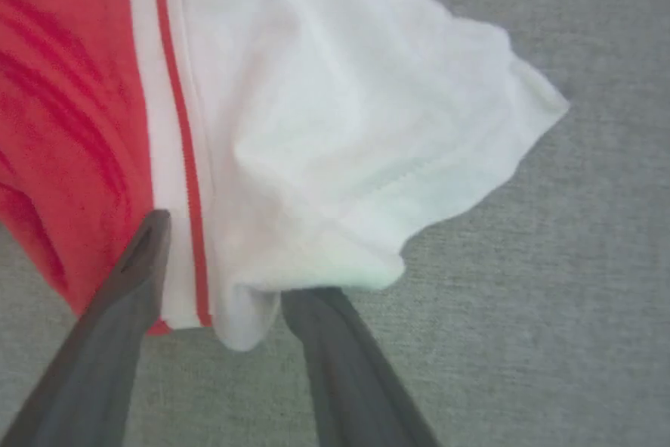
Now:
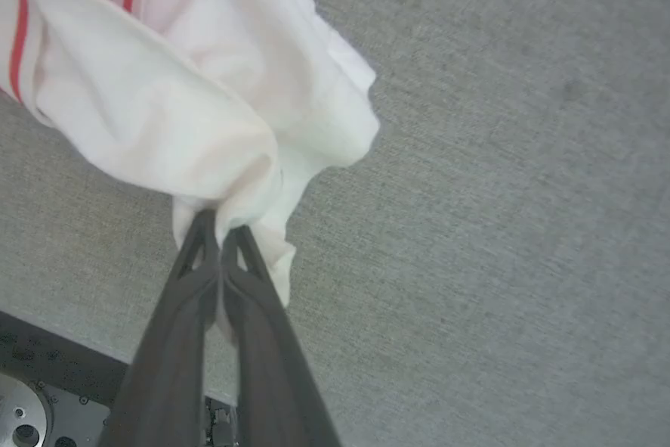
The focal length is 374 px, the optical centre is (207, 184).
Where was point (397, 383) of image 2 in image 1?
out of view
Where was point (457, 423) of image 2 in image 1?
out of view
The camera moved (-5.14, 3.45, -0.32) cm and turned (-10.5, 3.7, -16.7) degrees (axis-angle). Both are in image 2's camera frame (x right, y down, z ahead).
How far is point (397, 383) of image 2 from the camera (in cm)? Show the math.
Same point in image 1: out of view, so can't triangulate
Depth ≈ 13.6 cm
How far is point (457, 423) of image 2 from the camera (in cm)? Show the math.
Same point in image 1: out of view, so can't triangulate
Depth ≈ 13.6 cm
